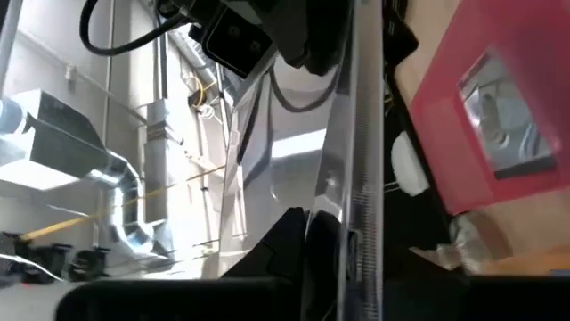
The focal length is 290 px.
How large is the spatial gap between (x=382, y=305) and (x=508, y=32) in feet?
0.955

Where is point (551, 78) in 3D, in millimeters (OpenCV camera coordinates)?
(206, -67, 223)

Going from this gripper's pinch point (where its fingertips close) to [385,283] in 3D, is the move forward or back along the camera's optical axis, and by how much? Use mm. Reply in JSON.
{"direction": "back", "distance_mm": 50}

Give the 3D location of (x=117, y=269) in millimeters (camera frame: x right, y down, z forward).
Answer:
(-1403, 865, 2352)

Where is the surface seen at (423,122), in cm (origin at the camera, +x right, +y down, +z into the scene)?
(22.8, -7.0, 48.1)

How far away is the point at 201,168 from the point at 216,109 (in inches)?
40.19

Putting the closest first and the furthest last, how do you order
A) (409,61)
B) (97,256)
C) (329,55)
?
(329,55)
(409,61)
(97,256)

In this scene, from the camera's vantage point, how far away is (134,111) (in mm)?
3275

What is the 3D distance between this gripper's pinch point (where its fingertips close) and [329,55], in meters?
0.072

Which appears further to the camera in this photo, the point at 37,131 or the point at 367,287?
the point at 37,131

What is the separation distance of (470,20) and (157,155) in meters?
3.351

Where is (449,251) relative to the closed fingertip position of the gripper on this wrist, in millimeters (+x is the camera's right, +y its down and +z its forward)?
(264, 129, 375)

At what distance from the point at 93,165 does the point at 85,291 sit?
2.527 m

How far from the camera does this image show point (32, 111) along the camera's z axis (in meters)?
1.756

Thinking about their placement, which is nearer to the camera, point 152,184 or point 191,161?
point 152,184

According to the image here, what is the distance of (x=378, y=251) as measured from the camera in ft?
0.224

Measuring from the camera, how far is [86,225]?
2318 millimetres

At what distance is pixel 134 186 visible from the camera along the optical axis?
2645 millimetres

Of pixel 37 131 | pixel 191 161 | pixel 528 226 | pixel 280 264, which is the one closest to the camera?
pixel 280 264

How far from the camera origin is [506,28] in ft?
0.815

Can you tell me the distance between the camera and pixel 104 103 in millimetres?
2910

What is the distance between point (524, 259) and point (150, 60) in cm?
417.8

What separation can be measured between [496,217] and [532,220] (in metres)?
0.078

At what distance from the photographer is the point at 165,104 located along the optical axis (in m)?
3.367

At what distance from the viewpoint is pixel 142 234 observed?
2.673 m

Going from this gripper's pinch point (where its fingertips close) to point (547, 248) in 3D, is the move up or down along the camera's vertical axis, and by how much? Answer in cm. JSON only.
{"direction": "down", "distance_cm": 7.8}

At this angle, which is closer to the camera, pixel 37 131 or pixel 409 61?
pixel 409 61
